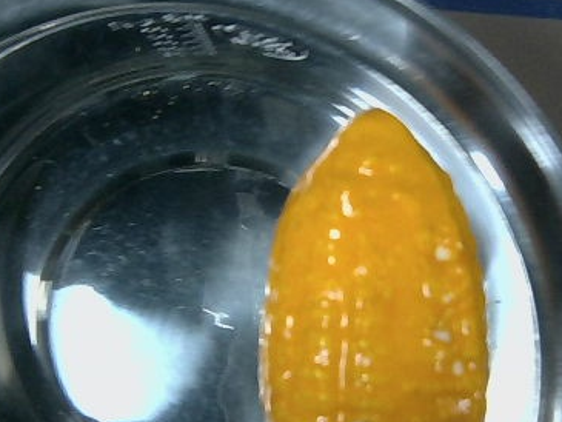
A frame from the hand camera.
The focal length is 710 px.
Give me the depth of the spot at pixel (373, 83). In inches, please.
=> 7.8
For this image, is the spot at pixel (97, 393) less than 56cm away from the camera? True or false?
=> true
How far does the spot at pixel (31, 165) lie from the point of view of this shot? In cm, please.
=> 25.0
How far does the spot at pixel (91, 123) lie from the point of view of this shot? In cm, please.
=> 25.2
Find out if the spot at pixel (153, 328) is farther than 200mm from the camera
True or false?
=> true
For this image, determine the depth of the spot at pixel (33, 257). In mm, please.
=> 272
